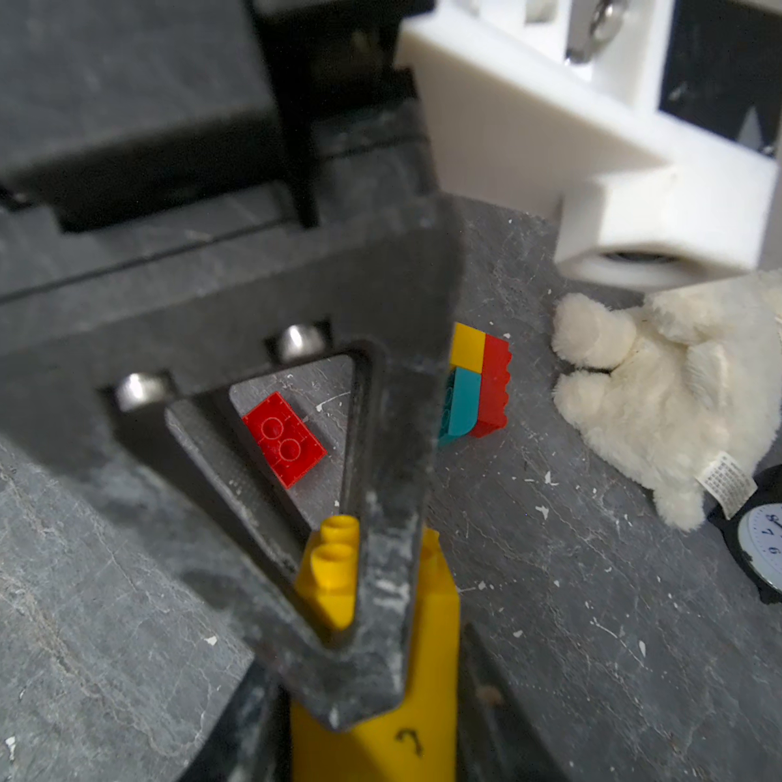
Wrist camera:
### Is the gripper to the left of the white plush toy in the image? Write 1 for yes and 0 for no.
1

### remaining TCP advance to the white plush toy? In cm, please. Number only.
18.3

